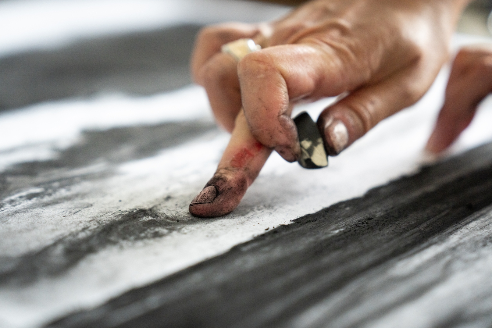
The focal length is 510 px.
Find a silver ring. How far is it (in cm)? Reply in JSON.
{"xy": [240, 48], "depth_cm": 27.3}
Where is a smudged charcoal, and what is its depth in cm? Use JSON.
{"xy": [310, 143], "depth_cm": 22.3}
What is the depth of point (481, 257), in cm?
19.6
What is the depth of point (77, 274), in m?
0.180
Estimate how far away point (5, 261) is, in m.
0.186
